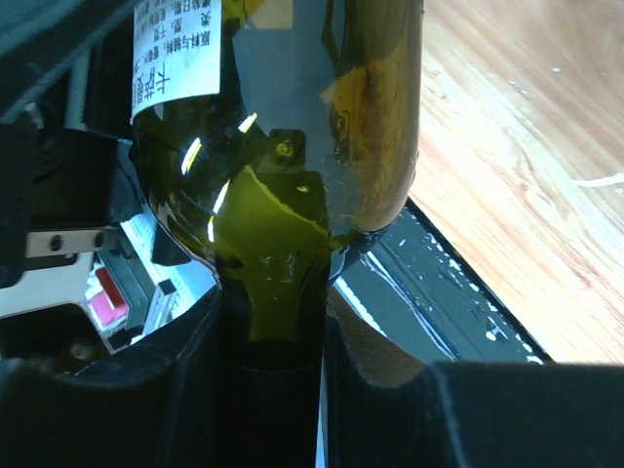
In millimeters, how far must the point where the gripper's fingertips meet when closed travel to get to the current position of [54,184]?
90

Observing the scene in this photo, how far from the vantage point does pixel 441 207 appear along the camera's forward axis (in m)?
0.34

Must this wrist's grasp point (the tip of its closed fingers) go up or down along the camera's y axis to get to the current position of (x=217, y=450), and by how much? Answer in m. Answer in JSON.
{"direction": "down", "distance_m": 0.037}

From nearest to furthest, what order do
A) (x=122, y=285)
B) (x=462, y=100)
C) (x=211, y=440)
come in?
(x=211, y=440), (x=462, y=100), (x=122, y=285)

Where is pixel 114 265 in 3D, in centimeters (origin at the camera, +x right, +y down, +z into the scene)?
(-159.2, 25.6, 329.9)

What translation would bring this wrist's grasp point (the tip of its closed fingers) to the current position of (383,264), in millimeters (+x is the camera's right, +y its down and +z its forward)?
(81, 10, 254)

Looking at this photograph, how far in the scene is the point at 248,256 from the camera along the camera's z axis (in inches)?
3.68

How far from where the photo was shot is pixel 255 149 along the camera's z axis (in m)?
0.08

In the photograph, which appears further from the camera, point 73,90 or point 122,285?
point 122,285

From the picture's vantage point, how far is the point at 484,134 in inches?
11.91

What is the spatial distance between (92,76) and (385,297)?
12.98 inches

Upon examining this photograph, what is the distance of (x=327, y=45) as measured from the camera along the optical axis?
0.08m

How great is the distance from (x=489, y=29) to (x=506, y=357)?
0.804ft

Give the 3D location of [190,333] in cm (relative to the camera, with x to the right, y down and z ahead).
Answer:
(-2.7, 2.2, 9.1)

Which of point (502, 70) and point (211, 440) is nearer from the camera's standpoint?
point (211, 440)

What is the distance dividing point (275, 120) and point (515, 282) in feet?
0.96

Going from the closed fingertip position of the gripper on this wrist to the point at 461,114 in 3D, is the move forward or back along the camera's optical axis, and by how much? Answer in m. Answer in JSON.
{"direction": "forward", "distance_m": 0.161}

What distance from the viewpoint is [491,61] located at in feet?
0.94

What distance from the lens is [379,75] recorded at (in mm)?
87

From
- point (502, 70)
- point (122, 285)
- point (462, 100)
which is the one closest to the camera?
point (502, 70)

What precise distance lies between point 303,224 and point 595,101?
0.25m

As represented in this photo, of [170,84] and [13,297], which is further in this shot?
[13,297]

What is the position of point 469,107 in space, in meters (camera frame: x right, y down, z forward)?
(0.113, -0.091, 0.305)

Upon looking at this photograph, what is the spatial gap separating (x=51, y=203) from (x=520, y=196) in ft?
0.93

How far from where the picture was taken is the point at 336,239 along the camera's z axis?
0.09 meters

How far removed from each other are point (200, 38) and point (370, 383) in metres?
0.07

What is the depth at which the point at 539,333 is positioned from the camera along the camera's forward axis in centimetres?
31.8
